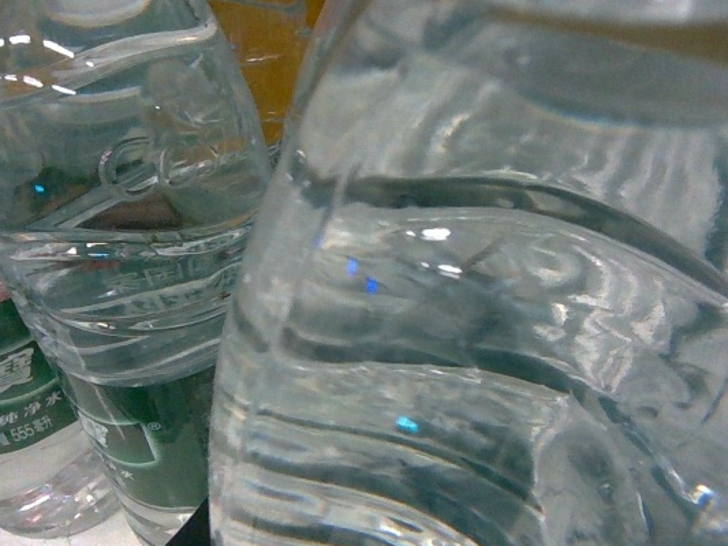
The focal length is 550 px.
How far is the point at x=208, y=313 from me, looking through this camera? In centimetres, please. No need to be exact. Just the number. 12
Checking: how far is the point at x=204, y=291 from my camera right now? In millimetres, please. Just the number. 115
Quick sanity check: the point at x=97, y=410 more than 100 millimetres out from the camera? Yes.
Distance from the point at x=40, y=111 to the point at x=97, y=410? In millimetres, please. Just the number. 69
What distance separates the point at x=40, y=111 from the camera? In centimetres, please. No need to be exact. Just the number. 10
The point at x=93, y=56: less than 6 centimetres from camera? No.
